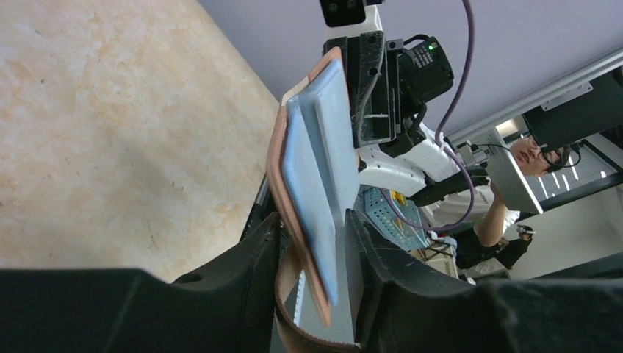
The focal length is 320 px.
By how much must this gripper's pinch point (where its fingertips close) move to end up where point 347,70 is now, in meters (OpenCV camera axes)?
(0.028, -0.116, 0.140)

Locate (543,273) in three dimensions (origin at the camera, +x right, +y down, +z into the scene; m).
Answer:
(2.735, 1.173, 3.788)

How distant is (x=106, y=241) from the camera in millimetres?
275

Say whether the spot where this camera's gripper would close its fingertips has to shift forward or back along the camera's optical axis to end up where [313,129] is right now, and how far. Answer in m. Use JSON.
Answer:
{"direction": "forward", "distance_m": 0.028}

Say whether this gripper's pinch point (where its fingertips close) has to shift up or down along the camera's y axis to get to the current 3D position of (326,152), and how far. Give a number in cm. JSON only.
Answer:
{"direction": "up", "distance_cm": 3.3}

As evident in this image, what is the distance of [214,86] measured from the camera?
53.6cm

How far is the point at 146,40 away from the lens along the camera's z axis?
1.445 ft

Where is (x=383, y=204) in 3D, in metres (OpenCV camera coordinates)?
(0.175, 0.074, 0.837)

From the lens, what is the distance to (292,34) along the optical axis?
694mm

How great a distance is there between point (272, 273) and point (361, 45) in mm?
258

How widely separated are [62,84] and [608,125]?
42.85 inches

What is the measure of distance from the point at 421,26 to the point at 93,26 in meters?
0.580

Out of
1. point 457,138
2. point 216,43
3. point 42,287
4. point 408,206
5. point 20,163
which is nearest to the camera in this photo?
point 42,287

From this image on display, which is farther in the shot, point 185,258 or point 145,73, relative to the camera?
point 145,73

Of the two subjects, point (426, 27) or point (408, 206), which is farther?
point (408, 206)

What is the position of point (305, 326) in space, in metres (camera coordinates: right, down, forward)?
(-0.016, 0.208, 0.440)

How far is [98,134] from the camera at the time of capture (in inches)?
12.40

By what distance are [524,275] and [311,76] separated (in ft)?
15.335

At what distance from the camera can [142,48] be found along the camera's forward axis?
0.428 meters

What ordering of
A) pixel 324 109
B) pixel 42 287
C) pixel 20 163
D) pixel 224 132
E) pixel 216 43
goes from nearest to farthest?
pixel 42 287 → pixel 324 109 → pixel 20 163 → pixel 224 132 → pixel 216 43

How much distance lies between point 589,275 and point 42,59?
4.809 metres

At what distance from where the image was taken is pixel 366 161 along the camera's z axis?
512 mm

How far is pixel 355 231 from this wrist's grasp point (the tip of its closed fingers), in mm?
31

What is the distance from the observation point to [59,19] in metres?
0.338

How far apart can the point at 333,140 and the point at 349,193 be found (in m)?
0.044

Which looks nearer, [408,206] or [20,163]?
[20,163]

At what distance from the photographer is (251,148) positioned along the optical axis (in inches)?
21.48
